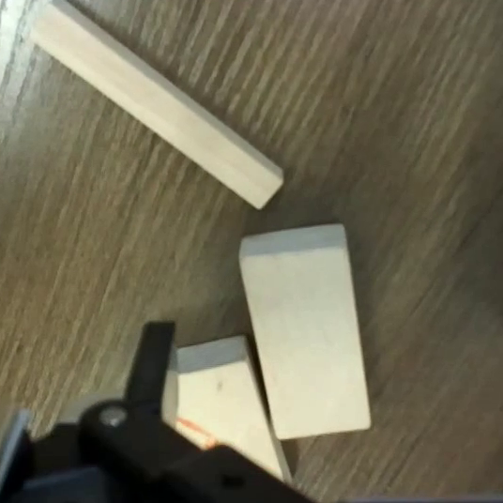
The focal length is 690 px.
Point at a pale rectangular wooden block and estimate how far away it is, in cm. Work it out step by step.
Pixel: (67, 33)
Edges: (42, 15), (272, 194)
Span in the image = √((272 − 42)² + (194 − 15)²) = 291 px
Physical span ≈ 6.8 cm
Depth = focal length × physical span ÷ span in the image = 690 × 6.8 ÷ 291 = 16.1 cm
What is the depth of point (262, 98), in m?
0.17
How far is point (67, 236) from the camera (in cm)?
19.2
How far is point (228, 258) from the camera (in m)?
0.19
